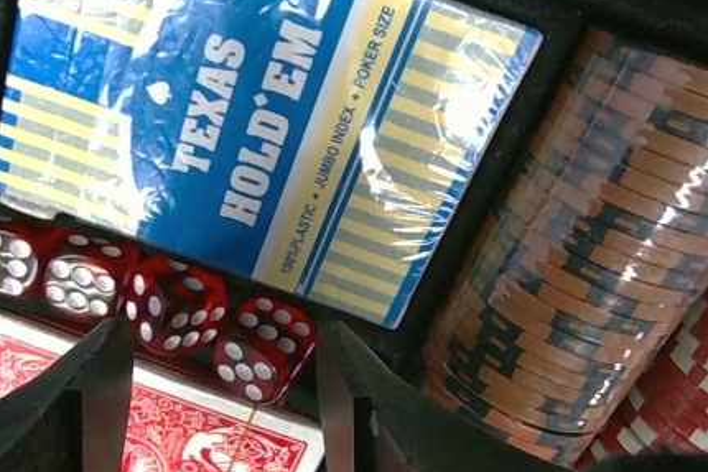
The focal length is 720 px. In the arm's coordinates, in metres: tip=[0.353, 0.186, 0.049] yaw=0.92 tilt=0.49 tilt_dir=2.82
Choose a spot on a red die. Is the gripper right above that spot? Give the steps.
Red die: pixel (178, 298)
Going straight down, the gripper lands at: (235, 316)
Gap right in the image ~ -0.013 m
Gap up in the image ~ 0.004 m
Image right, in the arm's axes = (cos(yaw), sin(yaw)) = (cos(0.92), sin(0.92)) = (0.606, 0.796)
Image up, in the arm's axes = (-sin(yaw), cos(yaw)) = (-0.796, 0.606)
Move = gap right * image right + gap up * image up = -0.013 * (0.606, 0.796) + 0.004 * (-0.796, 0.606) = (-0.011, -0.008) m
Target = tip + move = (0.353, 0.186) + (-0.011, -0.008) = (0.342, 0.178) m
Length of the move = sqrt((-0.011)**2 + (-0.008)**2) = 0.014 m
Lined up (within 0.02 m)? 0.014 < 0.02, so yes
